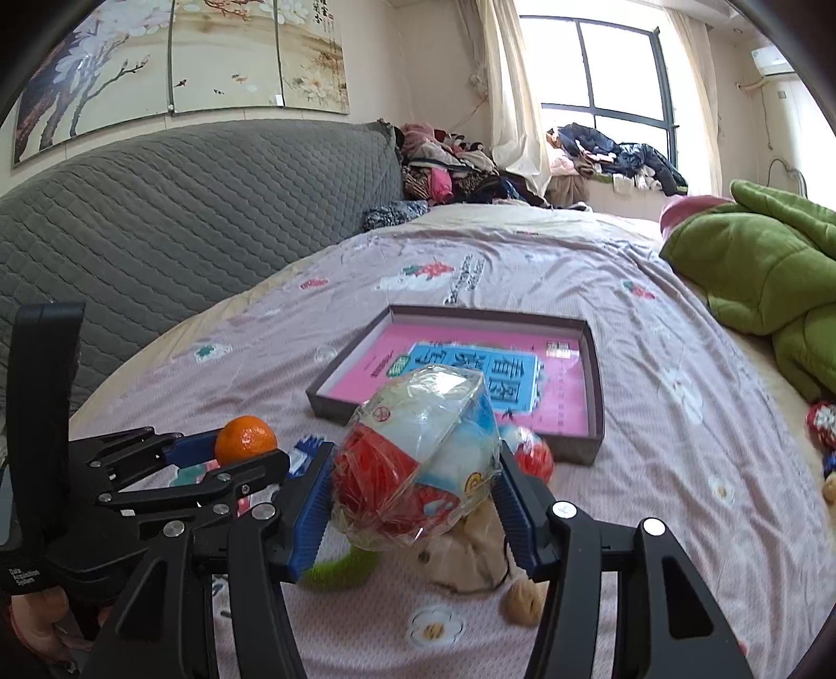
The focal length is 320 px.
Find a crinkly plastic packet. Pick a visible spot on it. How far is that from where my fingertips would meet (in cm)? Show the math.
Where the fingertips would meet: pixel (417, 453), depth ≈ 12.9 cm
Crinkly plastic packet: pixel (418, 460), depth ≈ 8.4 cm
Ahead = object depth − fingertip depth = 8.4 − 12.9 = -4.5 cm
Right of the fingertips ≈ 0.0 cm
Down from the fingertips ≈ -1.1 cm
Distance = √(ahead² + right² + down²) = √((-4.5)² + 0.0² + (-1.1)²) = 4.6 cm
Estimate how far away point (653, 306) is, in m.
0.452
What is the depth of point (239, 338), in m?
0.519
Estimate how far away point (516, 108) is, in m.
1.789
